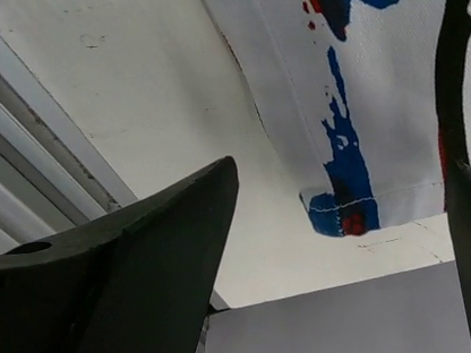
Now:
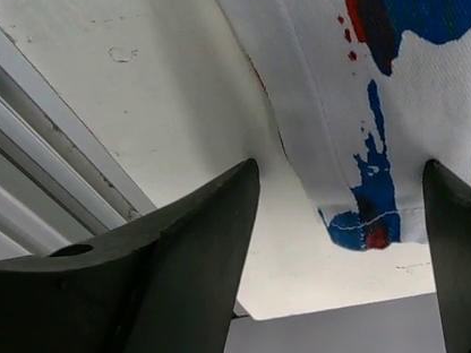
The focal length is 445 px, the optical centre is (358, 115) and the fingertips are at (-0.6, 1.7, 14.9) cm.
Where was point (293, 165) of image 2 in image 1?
[271, 139]
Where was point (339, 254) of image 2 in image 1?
[318, 239]
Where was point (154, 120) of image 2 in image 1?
[125, 102]
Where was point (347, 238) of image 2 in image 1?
[324, 222]
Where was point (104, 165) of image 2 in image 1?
[83, 154]
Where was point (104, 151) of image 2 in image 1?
[80, 134]
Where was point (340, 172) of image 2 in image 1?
[314, 147]
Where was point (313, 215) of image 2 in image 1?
[293, 197]
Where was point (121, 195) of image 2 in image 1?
[101, 186]
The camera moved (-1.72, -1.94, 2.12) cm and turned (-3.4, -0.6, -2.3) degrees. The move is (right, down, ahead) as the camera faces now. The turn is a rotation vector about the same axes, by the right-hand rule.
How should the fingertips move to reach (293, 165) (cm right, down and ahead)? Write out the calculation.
In image 1: (271, 139)
Lens distortion: small
With the camera's turn undone = (271, 139) rotated by (3.4, 0.6, 2.3) degrees = (276, 109)
Parallax in y = 109 - 165 = -56 px
Pixels from centre = 109 - 115 = -6 px
Depth = (focal length · move down - pixels from centre · move ahead) / parallax = (445 · (-1.94) - (-6) · 2.12) / (-56) = (-863.3 - (-12.72)) / (-56) = -850.58 / (-56) = 15.2 cm
Right of the camera = (x - centre x) · depth / focal length = (293 - 358) · 15.2 / 445 = -2.2 cm
Down from the camera = (y - centre y) · depth / focal length = (165 - 115) · 15.2 / 445 = 1.7 cm
Offset = (right, down, depth) - fingertips = (-2.2, 1.7, 15.2) - (-0.6, 1.7, 14.9) = (-1.6, 0.0, 0.3) cm
Between the fingers? yes
